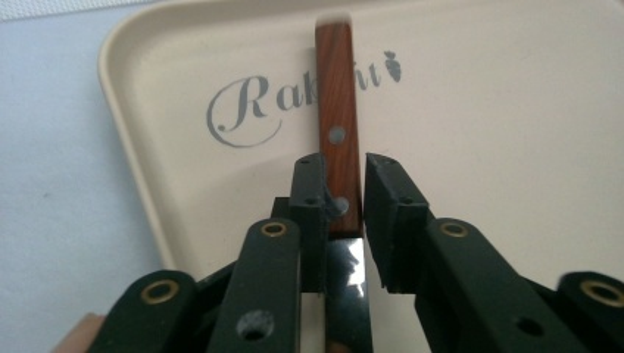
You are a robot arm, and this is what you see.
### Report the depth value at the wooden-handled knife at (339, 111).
I'd say 10cm.

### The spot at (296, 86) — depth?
14cm.

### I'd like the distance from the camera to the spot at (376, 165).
Around 9cm.

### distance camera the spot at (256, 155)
The spot at (256, 155) sits about 12cm away.

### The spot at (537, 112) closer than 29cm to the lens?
Yes

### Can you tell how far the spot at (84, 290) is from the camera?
Roughly 9cm from the viewpoint.

